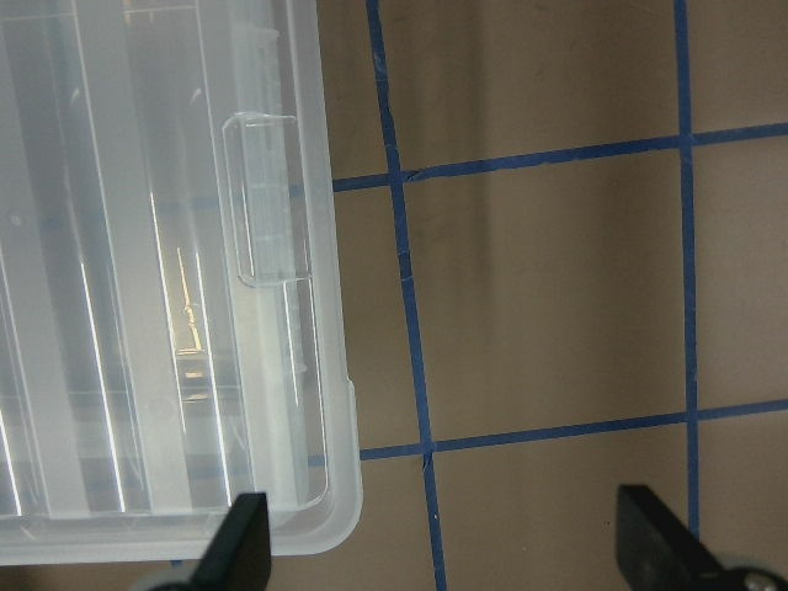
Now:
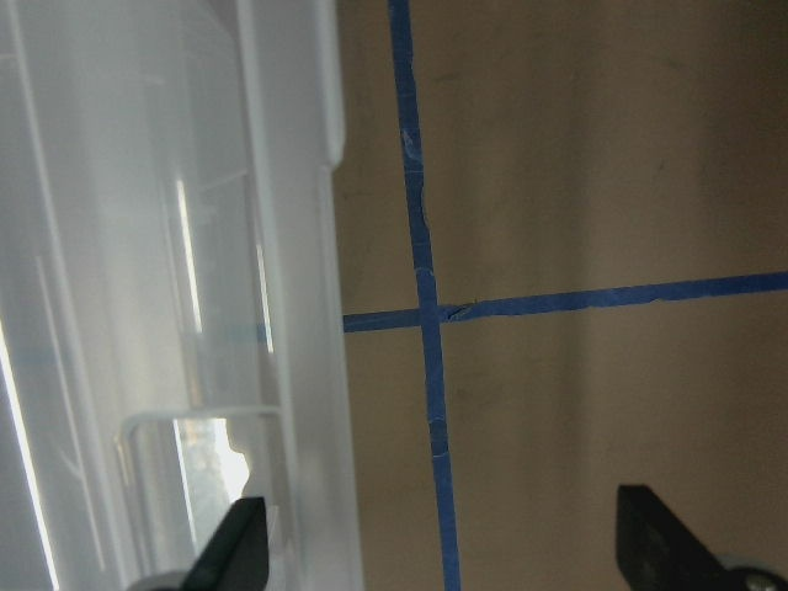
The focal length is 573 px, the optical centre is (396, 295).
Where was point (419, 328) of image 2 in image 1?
[389, 186]
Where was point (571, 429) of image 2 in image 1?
[494, 257]
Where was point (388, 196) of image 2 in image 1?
[365, 97]
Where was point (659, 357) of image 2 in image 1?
[548, 203]
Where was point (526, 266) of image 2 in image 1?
[457, 142]
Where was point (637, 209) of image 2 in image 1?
[526, 102]
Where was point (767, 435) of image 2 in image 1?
[627, 258]
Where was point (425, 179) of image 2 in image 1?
[389, 85]
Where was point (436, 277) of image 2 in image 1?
[398, 151]
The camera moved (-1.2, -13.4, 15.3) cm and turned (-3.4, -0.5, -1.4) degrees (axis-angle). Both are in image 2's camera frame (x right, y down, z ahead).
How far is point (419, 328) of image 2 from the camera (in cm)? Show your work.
In image 1: (389, 186)
Lens distortion: small
Corrected for the turn = (389, 186) rotated by (3.4, 0.5, 1.4) degrees = (397, 150)
Shift in y = 150 - 328 = -178 px
Pixels from centre = 150 - 295 = -145 px
Depth = (focal length × move down - pixels from centre × move ahead) / shift = (573 × (-13.4) - (-145) × 15.3) / (-178) = (-7678.2 - (-2218.5)) / (-178) = -5459.7 / (-178) = 30.7 cm
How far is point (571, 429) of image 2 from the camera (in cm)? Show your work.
In image 1: (494, 257)
Lens distortion: small
Corrected for the turn = (494, 257) rotated by (3.4, 0.5, 1.4) degrees = (501, 225)
Shift in y = 225 - 429 = -204 px
Pixels from centre = 225 - 295 = -70 px
Depth = (focal length × move down - pixels from centre × move ahead) / shift = (573 × (-13.4) - (-70) × 15.3) / (-204) = (-7678.2 - (-1071)) / (-204) = -6607.2 / (-204) = 32.4 cm
